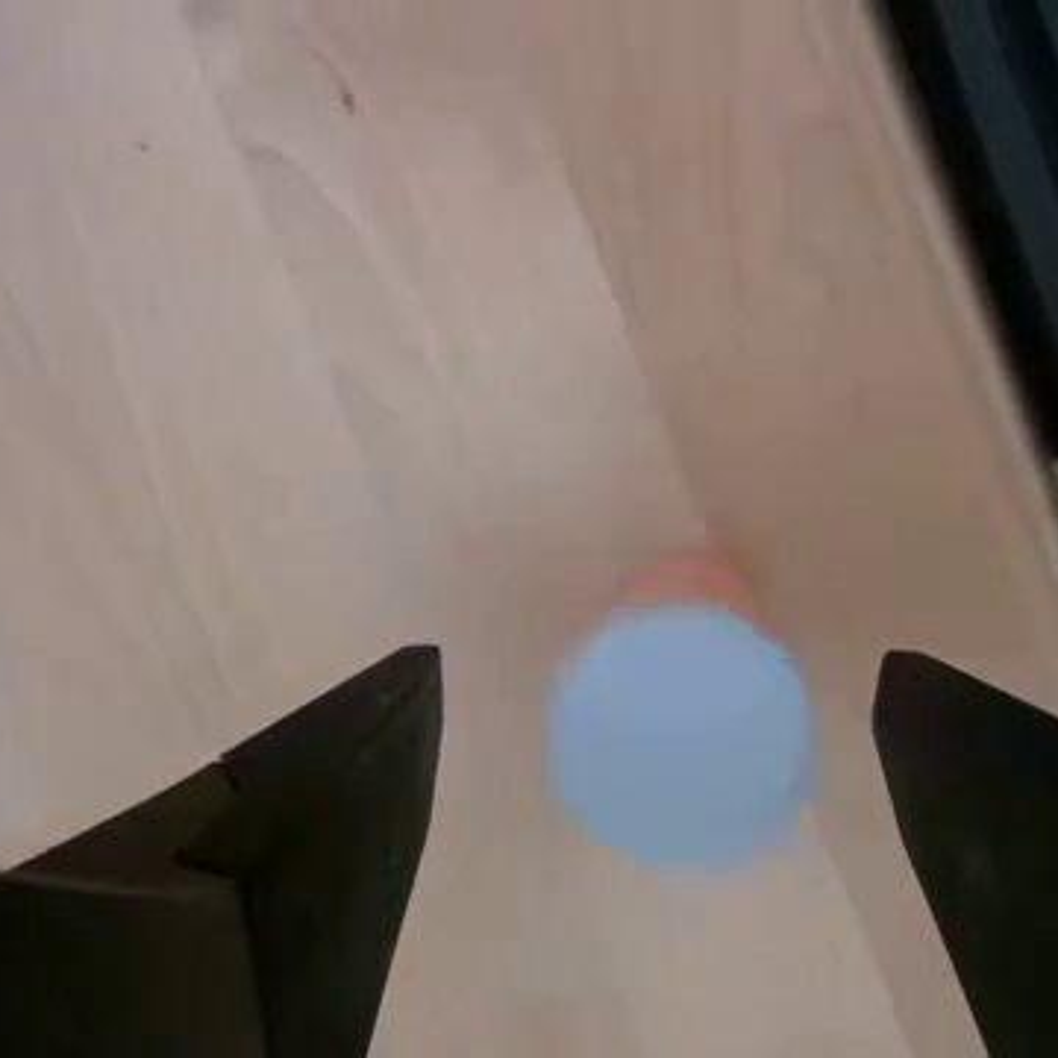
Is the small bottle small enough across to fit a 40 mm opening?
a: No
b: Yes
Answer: b
